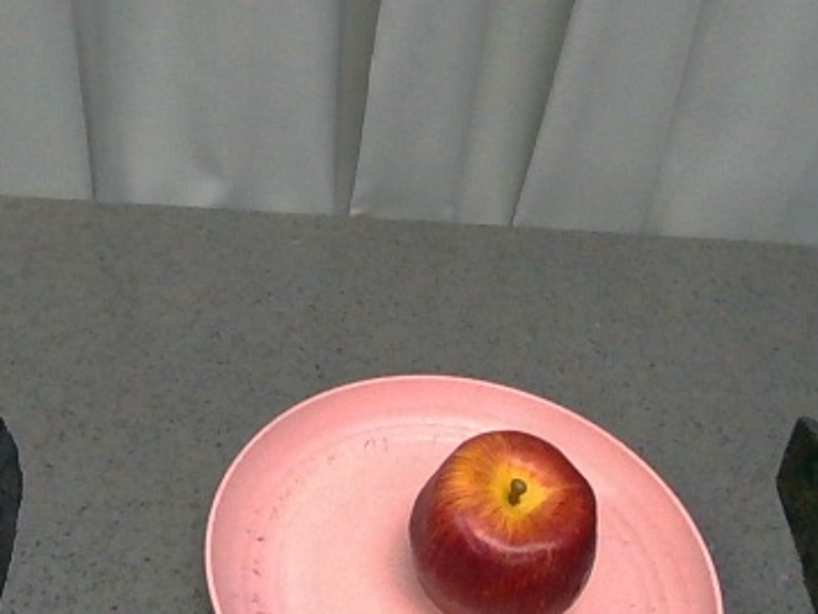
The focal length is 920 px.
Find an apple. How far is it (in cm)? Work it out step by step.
Pixel: (502, 521)
Opposite edges: (436, 603), (574, 465)
Size in the image = √((574 - 436)² + (603 - 465)²) = 195 px
Physical size ≈ 8.1 cm
Depth = focal length × physical size / size in the image = 920 × 8.1 / 195 = 38.2 cm
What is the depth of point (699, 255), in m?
0.689
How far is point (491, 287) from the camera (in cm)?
63.5
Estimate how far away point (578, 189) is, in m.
0.686
